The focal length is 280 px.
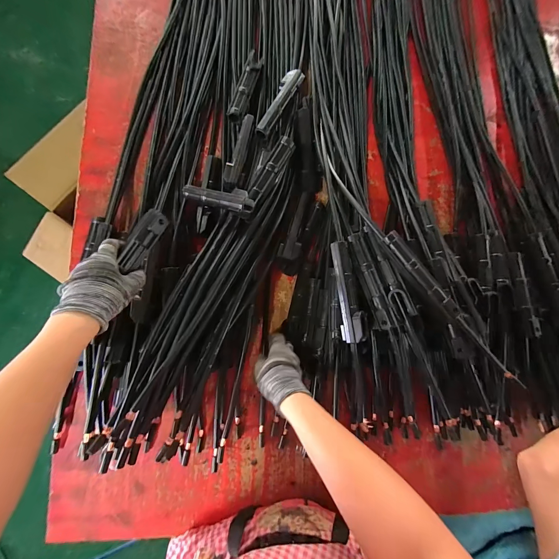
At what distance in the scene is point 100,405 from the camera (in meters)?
0.446

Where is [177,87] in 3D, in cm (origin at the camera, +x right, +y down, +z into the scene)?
(-19.9, -37.5, 55.1)

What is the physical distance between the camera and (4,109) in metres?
1.134

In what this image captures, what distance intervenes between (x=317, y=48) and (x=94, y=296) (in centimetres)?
63.2

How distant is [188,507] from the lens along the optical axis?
0.485 metres

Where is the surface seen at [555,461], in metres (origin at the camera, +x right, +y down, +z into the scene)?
(0.394, 0.260, 0.409)

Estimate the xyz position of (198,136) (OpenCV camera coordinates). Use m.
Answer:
(-0.159, -0.280, 0.551)

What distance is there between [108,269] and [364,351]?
1.366 feet

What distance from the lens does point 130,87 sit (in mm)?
563

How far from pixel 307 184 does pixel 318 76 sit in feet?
0.755

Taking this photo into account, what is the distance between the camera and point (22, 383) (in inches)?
10.14

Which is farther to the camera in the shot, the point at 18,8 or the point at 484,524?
the point at 18,8

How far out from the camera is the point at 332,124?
55.0 cm

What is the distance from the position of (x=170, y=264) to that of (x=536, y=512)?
67.0cm

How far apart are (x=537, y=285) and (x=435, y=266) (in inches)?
10.03

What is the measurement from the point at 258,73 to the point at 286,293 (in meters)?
0.436

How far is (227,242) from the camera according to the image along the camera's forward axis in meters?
0.468

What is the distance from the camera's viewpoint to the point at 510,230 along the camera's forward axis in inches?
22.90

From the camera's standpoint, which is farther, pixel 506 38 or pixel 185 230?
pixel 506 38

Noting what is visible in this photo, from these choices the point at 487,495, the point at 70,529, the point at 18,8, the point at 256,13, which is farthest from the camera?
the point at 18,8

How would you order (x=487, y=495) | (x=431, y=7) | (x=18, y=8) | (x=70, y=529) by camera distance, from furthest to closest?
(x=18, y=8), (x=431, y=7), (x=487, y=495), (x=70, y=529)

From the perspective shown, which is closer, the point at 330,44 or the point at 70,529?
the point at 70,529

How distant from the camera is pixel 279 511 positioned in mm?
426
